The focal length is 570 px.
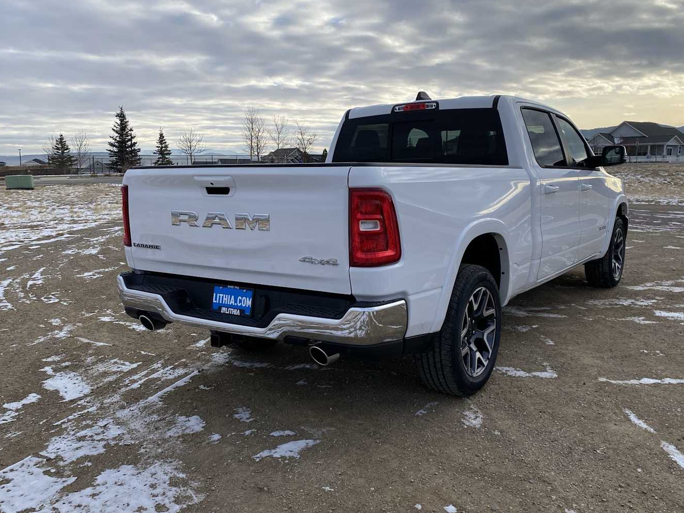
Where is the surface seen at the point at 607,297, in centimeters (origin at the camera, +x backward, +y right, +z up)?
(-642, 298, -46)

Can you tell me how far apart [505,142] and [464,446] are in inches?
98.4

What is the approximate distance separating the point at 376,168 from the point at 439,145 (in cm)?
221

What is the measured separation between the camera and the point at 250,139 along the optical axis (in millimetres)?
51093

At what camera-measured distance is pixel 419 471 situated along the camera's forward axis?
9.53ft

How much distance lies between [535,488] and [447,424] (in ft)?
2.42

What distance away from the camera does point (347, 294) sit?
2.96 metres

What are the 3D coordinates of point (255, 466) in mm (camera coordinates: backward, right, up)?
(-2979, -455, -1105)

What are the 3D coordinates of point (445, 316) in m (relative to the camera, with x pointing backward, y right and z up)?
(-3.40, 0.62, -0.36)

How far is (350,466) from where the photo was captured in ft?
9.70

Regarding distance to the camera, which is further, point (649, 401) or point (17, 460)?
point (649, 401)

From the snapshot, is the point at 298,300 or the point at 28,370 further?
the point at 28,370

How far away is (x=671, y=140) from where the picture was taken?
70503mm

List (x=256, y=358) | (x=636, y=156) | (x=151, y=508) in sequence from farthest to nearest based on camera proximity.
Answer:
(x=636, y=156), (x=256, y=358), (x=151, y=508)

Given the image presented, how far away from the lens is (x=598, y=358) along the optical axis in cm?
448

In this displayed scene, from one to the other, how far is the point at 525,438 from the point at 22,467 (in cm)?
276

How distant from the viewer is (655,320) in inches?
213

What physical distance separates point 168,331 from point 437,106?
3.20 m

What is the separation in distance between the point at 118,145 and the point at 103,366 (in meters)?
74.9

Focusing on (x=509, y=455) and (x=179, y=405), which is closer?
(x=509, y=455)

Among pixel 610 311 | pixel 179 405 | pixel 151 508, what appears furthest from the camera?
pixel 610 311

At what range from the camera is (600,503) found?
2627 mm

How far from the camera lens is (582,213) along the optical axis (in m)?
5.53
